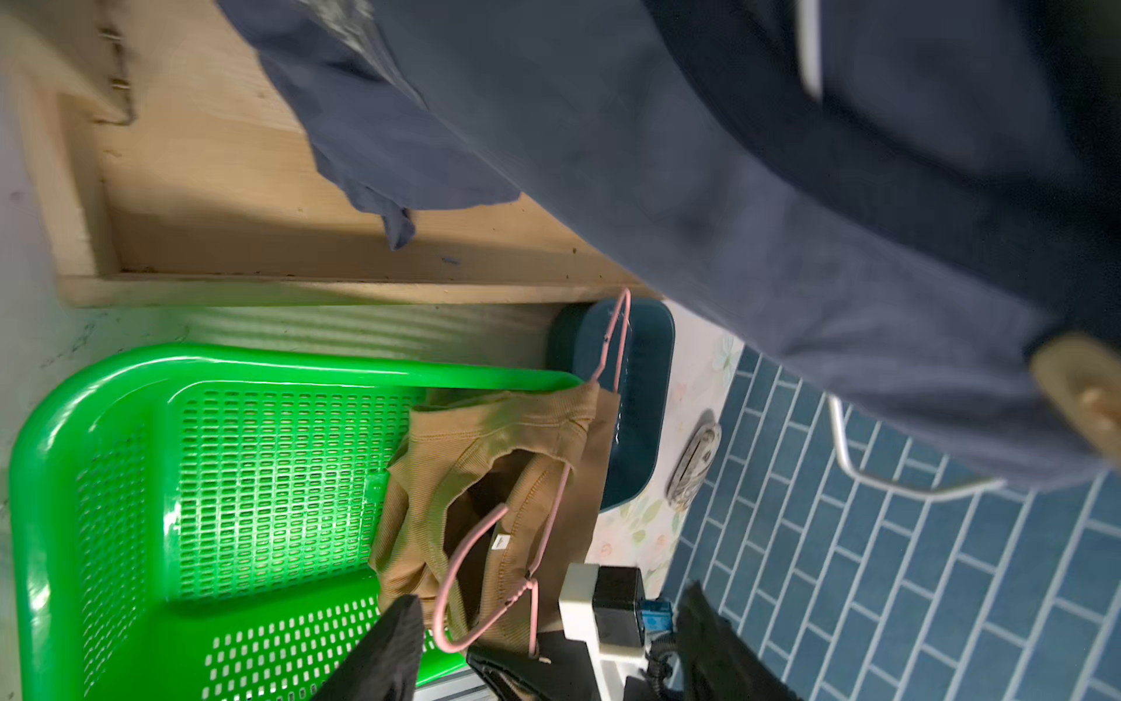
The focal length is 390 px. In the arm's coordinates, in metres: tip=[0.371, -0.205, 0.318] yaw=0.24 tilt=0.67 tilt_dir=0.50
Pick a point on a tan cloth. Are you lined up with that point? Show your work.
Tan cloth: pixel (484, 454)
Going straight down, the gripper lands at: (350, 376)
Offset right in the image ≈ 0.083 m
Offset up in the image ≈ -0.071 m
Image right, in the arm's axes = (cos(yaw), sin(yaw)) = (cos(0.24), sin(0.24)) = (0.971, 0.238)
Image up, in the arm's axes = (-sin(yaw), cos(yaw)) = (-0.238, 0.971)
Move = offset right × image right + offset up × image up = 0.083 × (0.971, 0.238) + (-0.071) × (-0.238, 0.971) = (0.097, -0.049) m
Target = tip + move = (0.371, -0.205) + (0.097, -0.049) = (0.468, -0.254) m
Length of the move = √(0.097² + (-0.049)²) = 0.109 m
Lined up (within 0.02 m)? 0.109 ≥ 0.02, so no
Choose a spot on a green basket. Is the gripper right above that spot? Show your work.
Green basket: pixel (200, 463)
Going straight down, the gripper lands at: (350, 376)
Offset right in the image ≈ -0.092 m
Offset up in the image ≈ -0.068 m
Image right, in the arm's axes = (cos(yaw), sin(yaw)) = (cos(0.24), sin(0.24)) = (0.971, 0.238)
Image up, in the arm's axes = (-sin(yaw), cos(yaw)) = (-0.238, 0.971)
Move = offset right × image right + offset up × image up = -0.092 × (0.971, 0.238) + (-0.068) × (-0.238, 0.971) = (-0.073, -0.088) m
Target = tip + move = (0.371, -0.205) + (-0.073, -0.088) = (0.298, -0.293) m
Length of the move = √((-0.073)² + (-0.088)²) = 0.114 m
Lined up (within 0.02 m)? 0.114 ≥ 0.02, so no
